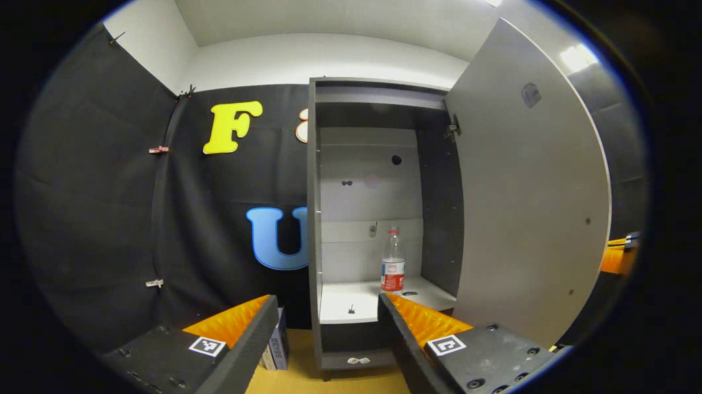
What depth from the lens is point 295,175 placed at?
876 millimetres

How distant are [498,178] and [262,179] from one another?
83.9 cm

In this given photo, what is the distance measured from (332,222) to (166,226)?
0.789 m

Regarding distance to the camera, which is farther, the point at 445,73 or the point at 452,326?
the point at 445,73

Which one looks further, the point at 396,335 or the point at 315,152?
the point at 315,152

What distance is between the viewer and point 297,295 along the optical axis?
80.1 cm

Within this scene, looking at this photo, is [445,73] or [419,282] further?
[445,73]

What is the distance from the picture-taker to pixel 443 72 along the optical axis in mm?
1223

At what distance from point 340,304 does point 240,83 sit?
4.179ft

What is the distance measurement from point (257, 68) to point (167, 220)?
1078 millimetres

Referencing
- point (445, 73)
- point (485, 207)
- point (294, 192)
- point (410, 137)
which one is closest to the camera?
point (485, 207)

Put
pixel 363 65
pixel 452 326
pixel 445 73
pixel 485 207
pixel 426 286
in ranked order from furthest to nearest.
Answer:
pixel 445 73, pixel 363 65, pixel 426 286, pixel 485 207, pixel 452 326

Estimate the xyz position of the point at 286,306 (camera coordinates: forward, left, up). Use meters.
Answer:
(0.784, 0.272, -0.551)

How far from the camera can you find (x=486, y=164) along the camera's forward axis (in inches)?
14.57

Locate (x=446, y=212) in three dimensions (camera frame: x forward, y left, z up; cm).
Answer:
(56.0, -27.4, -5.0)

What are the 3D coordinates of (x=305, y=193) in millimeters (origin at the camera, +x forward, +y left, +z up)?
(871, 189, 17)

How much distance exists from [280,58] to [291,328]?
5.521ft

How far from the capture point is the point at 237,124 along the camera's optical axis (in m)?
0.853

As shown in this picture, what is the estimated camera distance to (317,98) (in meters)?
0.450

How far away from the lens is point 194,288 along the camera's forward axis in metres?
0.704

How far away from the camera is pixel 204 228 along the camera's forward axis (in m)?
0.756

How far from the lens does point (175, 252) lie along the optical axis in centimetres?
69.3

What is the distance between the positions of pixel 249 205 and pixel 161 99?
83.9 centimetres
